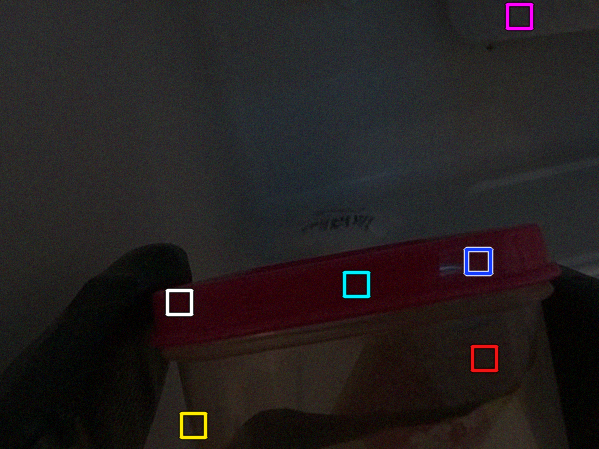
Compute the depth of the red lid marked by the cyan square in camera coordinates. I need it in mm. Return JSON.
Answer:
{"estimate_mm": 62}
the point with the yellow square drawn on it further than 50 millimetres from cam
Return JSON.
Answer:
{"estimate": true}
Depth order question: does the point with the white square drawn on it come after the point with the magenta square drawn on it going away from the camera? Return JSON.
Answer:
{"estimate": false}
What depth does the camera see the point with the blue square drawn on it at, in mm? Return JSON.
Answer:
{"estimate_mm": 63}
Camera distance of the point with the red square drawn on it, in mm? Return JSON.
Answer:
{"estimate_mm": 69}
